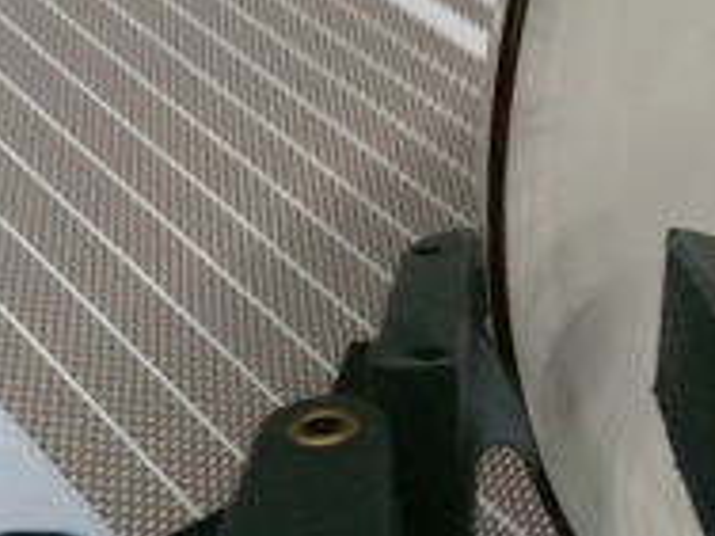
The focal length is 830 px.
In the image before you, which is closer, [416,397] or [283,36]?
[416,397]

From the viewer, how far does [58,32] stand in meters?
0.244

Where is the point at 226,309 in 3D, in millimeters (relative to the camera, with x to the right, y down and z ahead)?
(-28, 9, 187)

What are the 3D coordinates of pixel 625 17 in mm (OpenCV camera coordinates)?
(31, -29, 93)

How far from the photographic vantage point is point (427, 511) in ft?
0.246

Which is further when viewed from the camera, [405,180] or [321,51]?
[321,51]

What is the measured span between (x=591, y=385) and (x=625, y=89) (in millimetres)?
37

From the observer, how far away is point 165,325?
0.185m

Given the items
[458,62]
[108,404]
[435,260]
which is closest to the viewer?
[435,260]

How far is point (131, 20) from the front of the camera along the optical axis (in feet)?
0.811

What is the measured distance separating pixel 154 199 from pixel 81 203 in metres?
0.016

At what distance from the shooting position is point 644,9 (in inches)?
3.70

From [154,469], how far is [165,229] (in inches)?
2.33

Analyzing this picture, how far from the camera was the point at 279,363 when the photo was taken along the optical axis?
178mm

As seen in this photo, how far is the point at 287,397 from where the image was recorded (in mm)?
173

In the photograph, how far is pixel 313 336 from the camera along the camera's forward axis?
0.597 feet

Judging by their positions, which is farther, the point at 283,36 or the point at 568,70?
the point at 283,36

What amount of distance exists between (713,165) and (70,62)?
0.181 m

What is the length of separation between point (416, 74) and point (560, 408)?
0.156 m

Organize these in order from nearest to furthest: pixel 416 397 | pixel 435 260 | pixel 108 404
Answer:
pixel 416 397 < pixel 435 260 < pixel 108 404

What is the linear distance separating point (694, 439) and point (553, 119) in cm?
3.8

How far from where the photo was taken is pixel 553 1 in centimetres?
8.6

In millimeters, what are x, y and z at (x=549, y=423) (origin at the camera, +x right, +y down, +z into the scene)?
(23, 18, 96)
